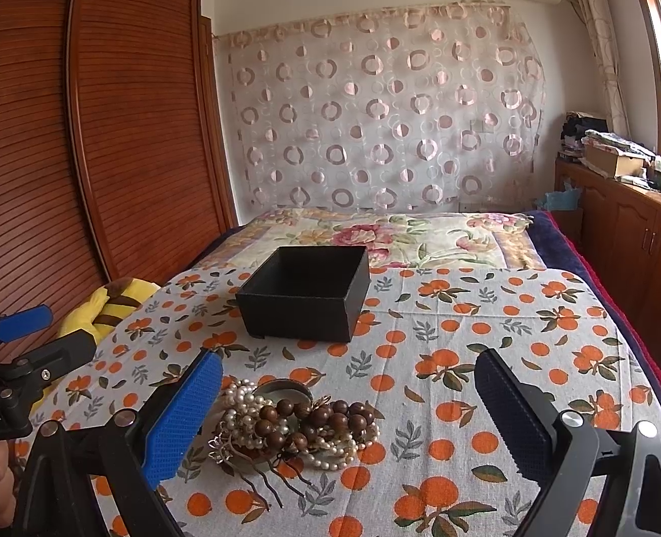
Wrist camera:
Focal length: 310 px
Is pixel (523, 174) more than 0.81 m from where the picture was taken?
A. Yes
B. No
A.
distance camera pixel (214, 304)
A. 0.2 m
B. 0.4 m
B.
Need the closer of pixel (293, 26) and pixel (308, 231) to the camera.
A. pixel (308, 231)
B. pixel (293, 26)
A.
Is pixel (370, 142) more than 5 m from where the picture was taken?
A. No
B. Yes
A.
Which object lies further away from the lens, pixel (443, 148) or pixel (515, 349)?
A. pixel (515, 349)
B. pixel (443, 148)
B.
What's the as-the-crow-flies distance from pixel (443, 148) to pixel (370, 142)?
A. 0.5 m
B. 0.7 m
A.
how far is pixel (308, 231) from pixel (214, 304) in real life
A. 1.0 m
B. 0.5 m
A.
